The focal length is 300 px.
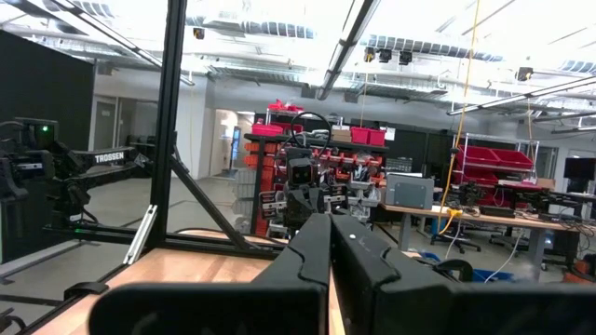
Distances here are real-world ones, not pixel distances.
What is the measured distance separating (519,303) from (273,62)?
184.01 inches

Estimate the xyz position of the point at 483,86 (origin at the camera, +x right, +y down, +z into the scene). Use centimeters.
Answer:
(265.5, -119.9, 430.9)

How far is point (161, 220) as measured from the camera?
0.732m

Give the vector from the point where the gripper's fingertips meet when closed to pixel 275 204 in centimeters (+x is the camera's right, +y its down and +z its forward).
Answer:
(-5.9, 5.1, 49.3)

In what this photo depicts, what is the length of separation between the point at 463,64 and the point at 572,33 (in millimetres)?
1136

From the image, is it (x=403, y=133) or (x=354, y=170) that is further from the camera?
(x=403, y=133)

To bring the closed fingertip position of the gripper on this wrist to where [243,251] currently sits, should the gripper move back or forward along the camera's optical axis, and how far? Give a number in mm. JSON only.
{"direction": "forward", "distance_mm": 633}

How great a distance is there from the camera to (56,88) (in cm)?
241.8

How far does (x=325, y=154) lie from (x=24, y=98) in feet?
7.259

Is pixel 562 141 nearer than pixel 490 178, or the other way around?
pixel 490 178

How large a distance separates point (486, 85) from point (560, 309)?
16.973ft

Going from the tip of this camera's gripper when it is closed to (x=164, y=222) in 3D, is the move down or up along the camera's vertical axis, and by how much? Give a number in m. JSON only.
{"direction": "down", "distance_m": 0.113}

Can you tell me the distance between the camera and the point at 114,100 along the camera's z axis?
4566 millimetres

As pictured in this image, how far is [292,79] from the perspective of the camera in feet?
15.306

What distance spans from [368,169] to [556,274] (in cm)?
237.1

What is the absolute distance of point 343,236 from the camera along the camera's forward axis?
0.263 ft

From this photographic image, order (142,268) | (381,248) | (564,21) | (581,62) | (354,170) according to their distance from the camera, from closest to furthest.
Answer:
(381,248) → (142,268) → (354,170) → (564,21) → (581,62)

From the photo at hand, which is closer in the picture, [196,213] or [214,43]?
[196,213]

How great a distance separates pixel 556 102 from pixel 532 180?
6.074 ft

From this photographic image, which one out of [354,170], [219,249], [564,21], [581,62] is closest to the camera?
[219,249]

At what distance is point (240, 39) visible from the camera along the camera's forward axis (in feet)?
14.158

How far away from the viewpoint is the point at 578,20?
3.226 m

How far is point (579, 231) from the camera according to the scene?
238.2 centimetres

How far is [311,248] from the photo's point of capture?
0.072 m

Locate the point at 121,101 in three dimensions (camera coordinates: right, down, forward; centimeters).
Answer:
(-273.2, -103.6, 460.2)

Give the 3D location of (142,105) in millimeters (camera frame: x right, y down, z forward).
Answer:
(-2398, -977, 4600)

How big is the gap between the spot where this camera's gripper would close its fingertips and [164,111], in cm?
70.6
